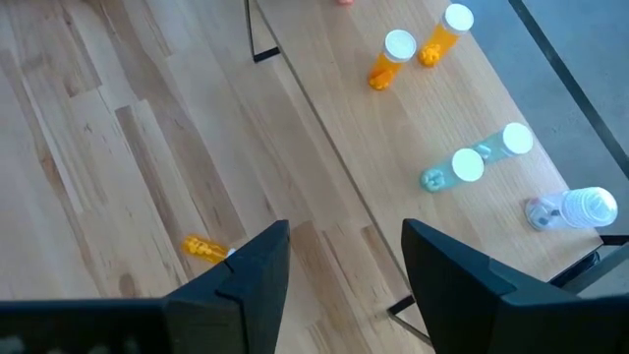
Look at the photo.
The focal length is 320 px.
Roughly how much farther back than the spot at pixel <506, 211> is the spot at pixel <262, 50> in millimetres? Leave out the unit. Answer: 158
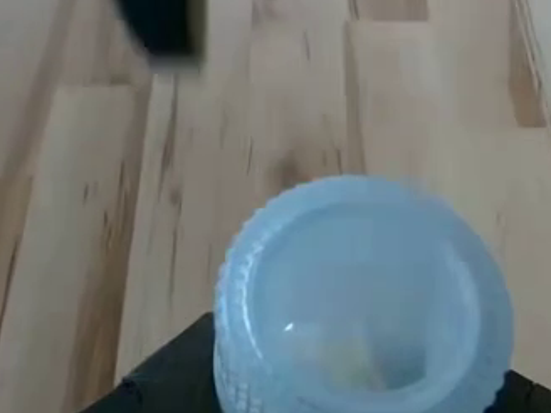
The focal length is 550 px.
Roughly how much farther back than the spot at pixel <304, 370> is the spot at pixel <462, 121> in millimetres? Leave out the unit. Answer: 178
